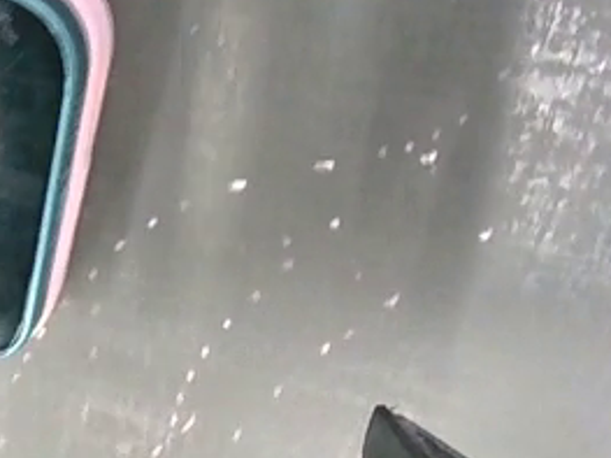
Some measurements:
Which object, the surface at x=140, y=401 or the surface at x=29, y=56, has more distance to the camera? surface at x=140, y=401
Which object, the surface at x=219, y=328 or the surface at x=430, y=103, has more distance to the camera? surface at x=219, y=328
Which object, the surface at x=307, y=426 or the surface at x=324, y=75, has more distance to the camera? surface at x=307, y=426
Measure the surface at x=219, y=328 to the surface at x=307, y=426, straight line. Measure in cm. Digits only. 3.0
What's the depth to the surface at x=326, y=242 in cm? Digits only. 16.8
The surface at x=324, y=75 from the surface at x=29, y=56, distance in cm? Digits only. 4.8
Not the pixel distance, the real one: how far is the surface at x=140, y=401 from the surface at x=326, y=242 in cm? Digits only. 5.5
